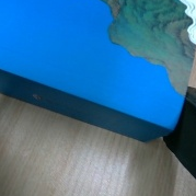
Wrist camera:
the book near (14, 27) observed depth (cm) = 7.9
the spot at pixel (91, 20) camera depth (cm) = 8.5
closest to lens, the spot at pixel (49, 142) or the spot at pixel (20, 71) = spot at pixel (20, 71)
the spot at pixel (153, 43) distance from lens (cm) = 8.7
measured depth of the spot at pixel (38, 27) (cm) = 8.0
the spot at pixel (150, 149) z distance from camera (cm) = 10.7
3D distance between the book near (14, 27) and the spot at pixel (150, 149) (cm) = 7.4
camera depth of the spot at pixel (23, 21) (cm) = 8.0
